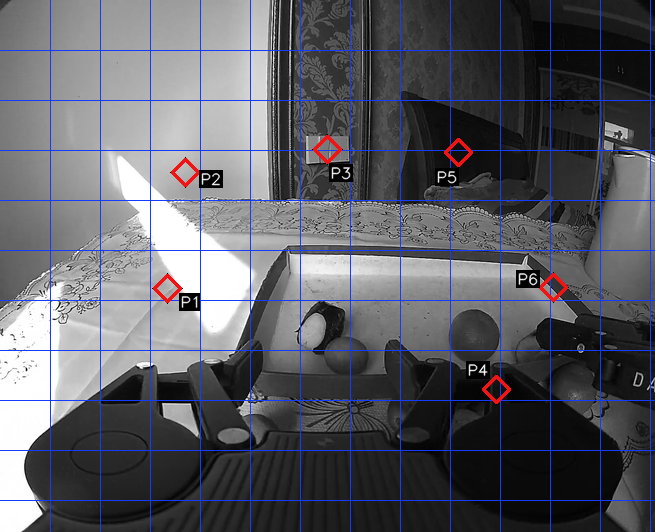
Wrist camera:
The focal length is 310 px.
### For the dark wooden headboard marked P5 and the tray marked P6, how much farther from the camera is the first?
1035 millimeters farther.

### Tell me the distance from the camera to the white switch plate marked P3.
Maybe 935 millimeters.

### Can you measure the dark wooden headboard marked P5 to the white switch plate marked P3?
Estimated: 777 millimeters.

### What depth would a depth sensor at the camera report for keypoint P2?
Approximately 760 millimeters.

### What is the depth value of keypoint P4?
Roughly 73 millimeters from the viewpoint.

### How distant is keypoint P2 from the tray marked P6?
It's about 860 millimeters.

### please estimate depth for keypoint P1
319 millimeters from the camera.

